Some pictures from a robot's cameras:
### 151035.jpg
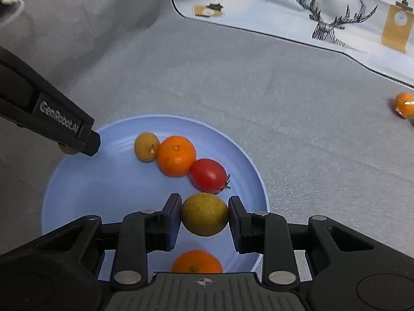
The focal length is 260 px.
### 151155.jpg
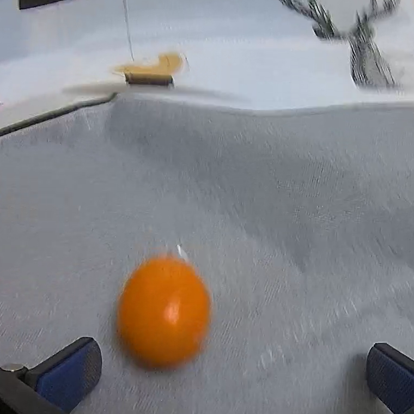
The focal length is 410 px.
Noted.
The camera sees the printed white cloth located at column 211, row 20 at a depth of 337mm.
